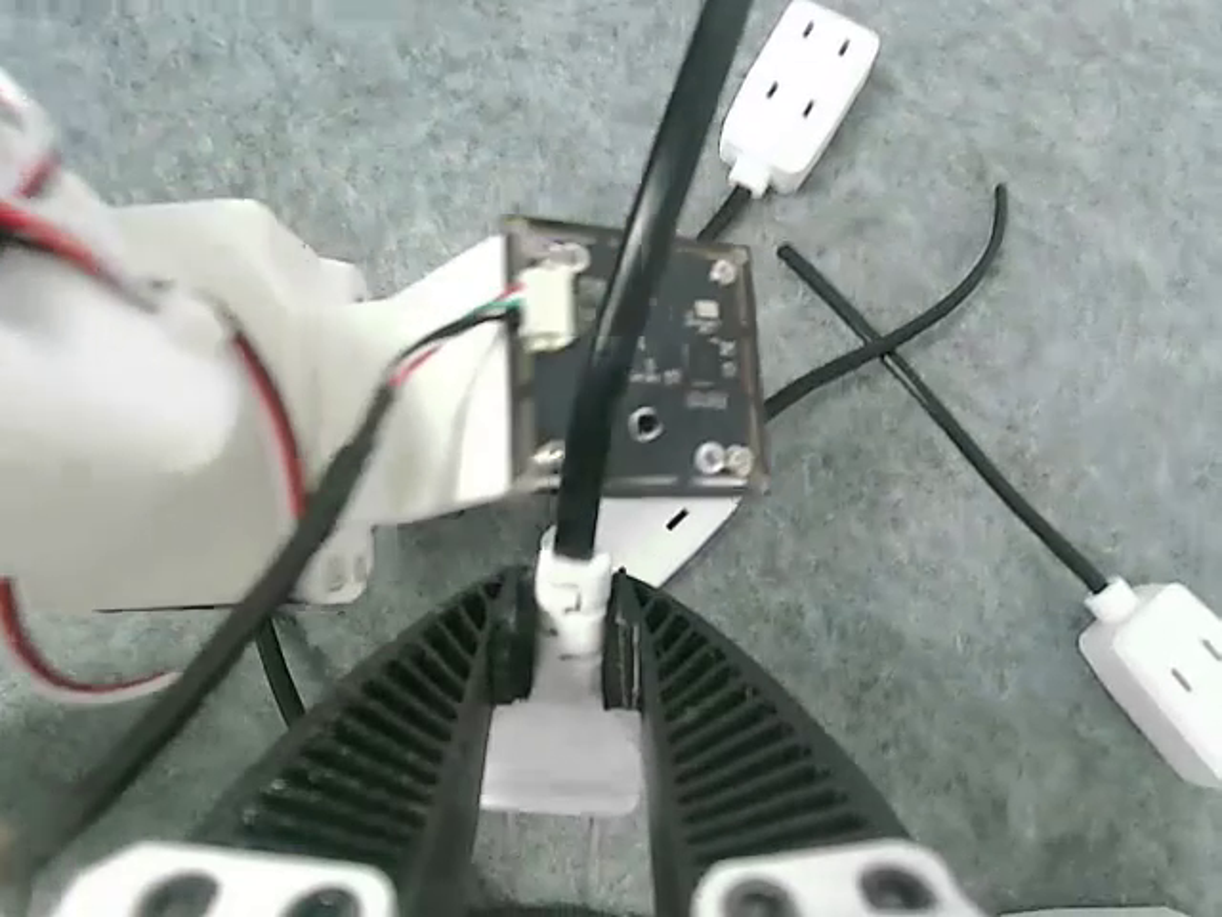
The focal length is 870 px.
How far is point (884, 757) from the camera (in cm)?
23.6
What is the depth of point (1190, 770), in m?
0.234
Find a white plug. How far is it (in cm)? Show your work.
Position in the image: (808, 75)
Edge pixels: (747, 75), (837, 127)
Size in the image = sqrt((837 - 747)^2 + (127 - 75)^2) = 104 px
Real size ≈ 3.0 cm
Distance from the camera = focal length * real size / size in the image = 870 * 3.0 / 104 = 25.1 cm
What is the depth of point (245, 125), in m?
0.274
